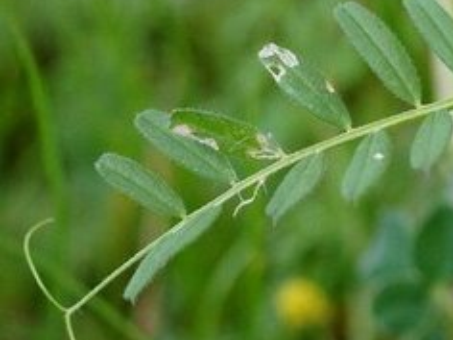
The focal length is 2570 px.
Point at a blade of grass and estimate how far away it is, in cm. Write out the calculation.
Position in the image: (43, 129)
Endpoints: (10, 16), (66, 248)
Size in pixels = √((66 - 10)² + (248 - 16)²) = 239 px
Physical size ≈ 4.0 cm
Distance from the camera = focal length · physical size / size in pixels = 2570 · 4.0 / 239 = 43.0 cm
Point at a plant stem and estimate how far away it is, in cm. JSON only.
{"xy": [256, 183], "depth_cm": 35.7}
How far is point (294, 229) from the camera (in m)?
0.50
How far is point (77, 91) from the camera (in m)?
0.55
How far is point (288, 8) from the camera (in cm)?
54.0
